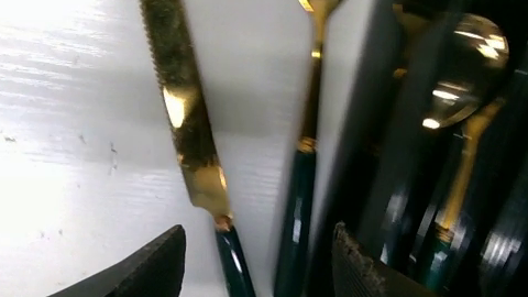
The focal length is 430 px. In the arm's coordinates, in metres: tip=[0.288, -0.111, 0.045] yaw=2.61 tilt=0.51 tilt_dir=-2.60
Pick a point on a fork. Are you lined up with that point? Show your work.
Fork: at (307, 169)
Spot straight below the gripper: (236, 187)
Offset right in the picture ≈ 0.029 m
Offset up in the picture ≈ 0.008 m
Picture right, in the arm's axes = (cos(yaw), sin(yaw)) = (cos(2.61), sin(2.61)) = (-0.862, 0.507)
Picture up, in the arm's axes = (-sin(yaw), cos(yaw)) = (-0.507, -0.862)
Move = offset right * picture right + offset up * picture up = 0.029 * (-0.862, 0.507) + 0.008 * (-0.507, -0.862) = (-0.029, 0.008) m
Goal = tip + move = (0.288, -0.111) + (-0.029, 0.008) = (0.259, -0.103) m
Length of the move = sqrt((-0.029)^2 + 0.008^2) = 0.030 m
Lined up (within 0.02 m)? 0.030 >= 0.02, so no
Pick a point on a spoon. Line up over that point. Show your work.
Spoon: at (463, 65)
Spot straight below the gripper: (236, 187)
Offset right in the picture ≈ 0.083 m
Offset up in the picture ≈ 0.051 m
Picture right, in the arm's axes = (cos(yaw), sin(yaw)) = (cos(2.61), sin(2.61)) = (-0.862, 0.507)
Picture up, in the arm's axes = (-sin(yaw), cos(yaw)) = (-0.507, -0.862)
Move = offset right * picture right + offset up * picture up = 0.083 * (-0.862, 0.507) + 0.051 * (-0.507, -0.862) = (-0.097, -0.002) m
Goal = tip + move = (0.288, -0.111) + (-0.097, -0.002) = (0.191, -0.113) m
Length of the move = sqrt((-0.097)^2 + (-0.002)^2) = 0.097 m
Lined up before the move (within 0.02 m)? 0.097 >= 0.02, so no
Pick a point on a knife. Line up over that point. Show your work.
Knife: at (187, 127)
Spot straight below the gripper: (236, 187)
Offset right in the picture ≈ -0.018 m
Offset up in the picture ≈ 0.029 m
Picture right, in the arm's axes = (cos(yaw), sin(yaw)) = (cos(2.61), sin(2.61)) = (-0.862, 0.507)
Picture up, in the arm's axes = (-sin(yaw), cos(yaw)) = (-0.507, -0.862)
Move = offset right * picture right + offset up * picture up = -0.018 * (-0.862, 0.507) + 0.029 * (-0.507, -0.862) = (0.001, -0.034) m
Goal = tip + move = (0.288, -0.111) + (0.001, -0.034) = (0.289, -0.145) m
Length of the move = sqrt(0.001^2 + (-0.034)^2) = 0.034 m
Lined up before the move (within 0.02 m)? 0.034 >= 0.02, so no
